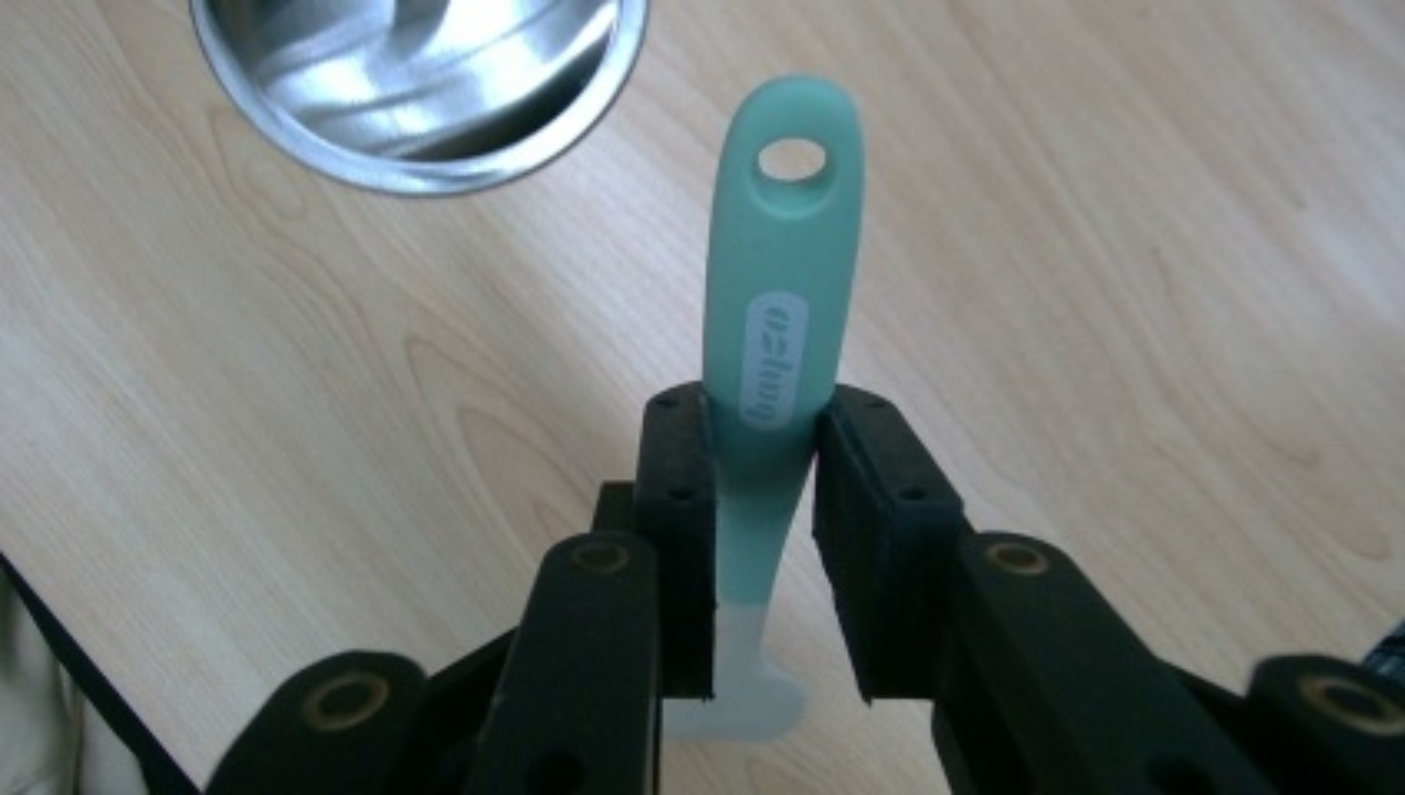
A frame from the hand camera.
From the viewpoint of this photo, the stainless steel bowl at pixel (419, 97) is 235 mm away.
